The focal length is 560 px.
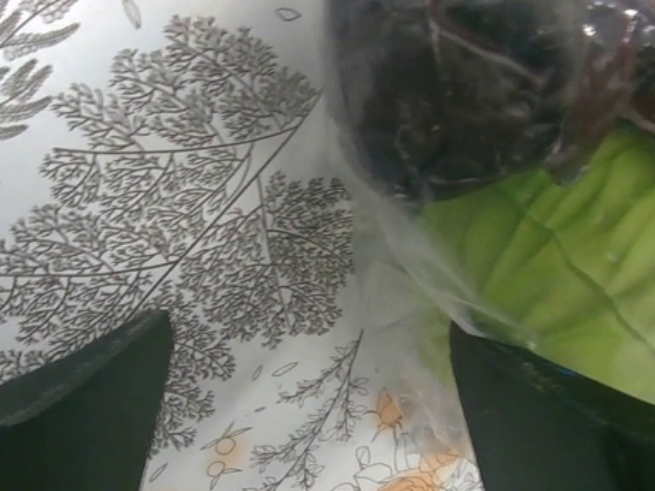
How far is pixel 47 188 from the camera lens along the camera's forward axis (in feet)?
0.46

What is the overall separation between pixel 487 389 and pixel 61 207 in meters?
0.12

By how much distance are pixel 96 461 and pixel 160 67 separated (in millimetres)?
97

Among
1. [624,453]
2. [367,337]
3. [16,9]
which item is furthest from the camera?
[367,337]

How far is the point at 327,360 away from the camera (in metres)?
0.20

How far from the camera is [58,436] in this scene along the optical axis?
86mm

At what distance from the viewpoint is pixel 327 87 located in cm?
16.3

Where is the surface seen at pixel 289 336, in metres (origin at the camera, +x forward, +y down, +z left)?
(0.185, 0.030, 0.013)

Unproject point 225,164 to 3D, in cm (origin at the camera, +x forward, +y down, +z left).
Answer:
(15.9, -2.3, 2.9)

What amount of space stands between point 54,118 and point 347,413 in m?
0.14

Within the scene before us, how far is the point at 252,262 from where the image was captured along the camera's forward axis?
0.563ft

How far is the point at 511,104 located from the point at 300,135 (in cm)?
7.9

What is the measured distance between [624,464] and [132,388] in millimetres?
96

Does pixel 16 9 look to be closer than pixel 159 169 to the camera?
Yes

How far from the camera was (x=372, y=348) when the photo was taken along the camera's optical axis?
0.664 ft

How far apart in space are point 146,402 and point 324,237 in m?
0.08

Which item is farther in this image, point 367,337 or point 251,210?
point 367,337

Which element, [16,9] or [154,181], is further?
[154,181]

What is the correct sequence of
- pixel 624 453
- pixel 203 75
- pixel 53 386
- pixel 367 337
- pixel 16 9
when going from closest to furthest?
1. pixel 624 453
2. pixel 53 386
3. pixel 16 9
4. pixel 203 75
5. pixel 367 337

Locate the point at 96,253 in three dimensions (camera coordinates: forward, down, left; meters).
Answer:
(0.151, 0.002, 0.063)

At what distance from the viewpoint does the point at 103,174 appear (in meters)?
0.15

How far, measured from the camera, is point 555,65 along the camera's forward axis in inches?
3.84

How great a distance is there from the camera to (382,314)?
0.20 m
